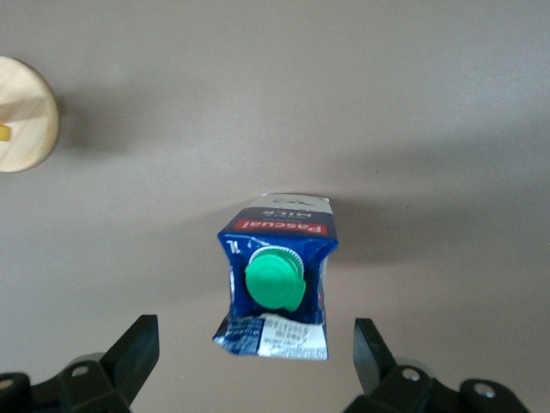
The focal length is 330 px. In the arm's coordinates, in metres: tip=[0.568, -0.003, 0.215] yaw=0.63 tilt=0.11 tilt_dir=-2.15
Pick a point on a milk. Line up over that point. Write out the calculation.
Milk: at (277, 275)
Where the gripper would land: (264, 313)
Error right in the image ≈ 0.008 m
Error up in the image ≈ 0.024 m
Image right, in the arm's axes = (cos(yaw), sin(yaw)) = (cos(0.63), sin(0.63)) = (0.808, 0.589)
Image up, in the arm's axes = (-sin(yaw), cos(yaw)) = (-0.589, 0.808)
Move = error right × image right + error up × image up = 0.008 × (0.808, 0.589) + 0.024 × (-0.589, 0.808) = (-0.008, 0.024) m
New position = tip + move = (0.568, -0.003) + (-0.008, 0.024) = (0.560, 0.021) m
Length of the move = √((-0.008)² + 0.024²) = 0.025 m
Lined up to begin with (within 0.02 m)? 0.025 ≥ 0.02, so no
